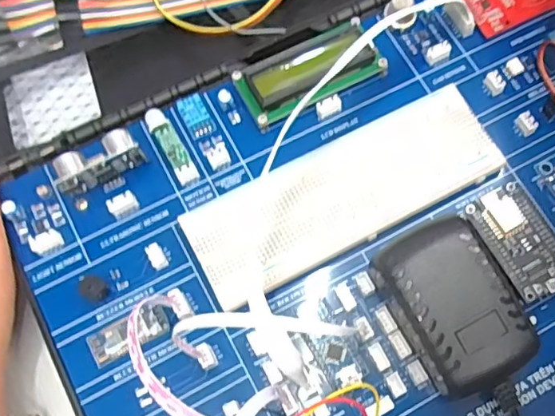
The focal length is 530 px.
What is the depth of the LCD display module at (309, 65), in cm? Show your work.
Opposite edges: (248, 110), (375, 48)
True size: about 7.8 cm
Apparent size = sqrt((375 - 248)^2 + (110 - 48)^2) = 141 px
Depth = focal length * true size / apparent size = 530 * 7.8 / 141 = 29.3 cm
